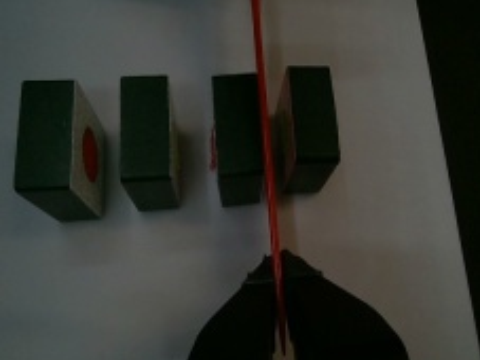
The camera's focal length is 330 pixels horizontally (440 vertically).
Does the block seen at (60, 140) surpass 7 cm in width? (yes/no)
No.
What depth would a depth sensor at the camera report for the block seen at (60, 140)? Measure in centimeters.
I'd say 11.5 cm.
